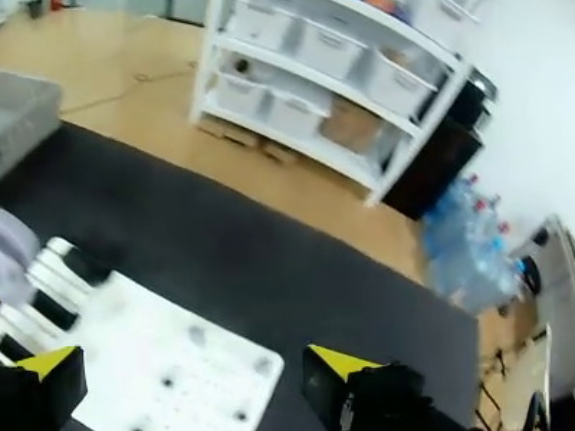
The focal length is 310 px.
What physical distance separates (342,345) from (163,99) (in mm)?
1887

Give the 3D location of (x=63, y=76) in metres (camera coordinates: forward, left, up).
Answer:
(1.635, 1.550, 1.108)

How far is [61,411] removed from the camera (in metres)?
0.06

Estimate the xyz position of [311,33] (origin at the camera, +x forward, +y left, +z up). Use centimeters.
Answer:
(120.1, -15.8, 81.4)

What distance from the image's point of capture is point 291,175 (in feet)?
5.51

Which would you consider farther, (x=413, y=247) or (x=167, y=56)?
(x=167, y=56)

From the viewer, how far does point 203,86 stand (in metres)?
1.51

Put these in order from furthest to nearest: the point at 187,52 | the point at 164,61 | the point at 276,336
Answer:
the point at 187,52 > the point at 164,61 > the point at 276,336

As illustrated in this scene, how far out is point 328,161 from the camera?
164.6 cm

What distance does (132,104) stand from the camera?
164.7 centimetres

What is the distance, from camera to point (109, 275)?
0.28 m

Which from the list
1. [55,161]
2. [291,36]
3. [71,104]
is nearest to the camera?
[55,161]

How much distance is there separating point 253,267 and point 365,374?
0.29 metres

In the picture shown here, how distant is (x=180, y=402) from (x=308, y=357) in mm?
206

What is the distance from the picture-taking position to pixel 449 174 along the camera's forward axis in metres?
1.57

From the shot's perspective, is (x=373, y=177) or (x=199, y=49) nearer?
(x=373, y=177)

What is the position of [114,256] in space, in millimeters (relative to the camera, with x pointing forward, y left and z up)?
(299, 192, -45)

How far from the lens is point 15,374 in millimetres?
46

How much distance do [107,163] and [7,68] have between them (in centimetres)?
259.6

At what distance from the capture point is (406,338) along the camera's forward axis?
386 millimetres

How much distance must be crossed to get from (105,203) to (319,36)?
48.67 inches

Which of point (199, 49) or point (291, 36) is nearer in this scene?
point (291, 36)

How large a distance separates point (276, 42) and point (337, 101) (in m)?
0.45
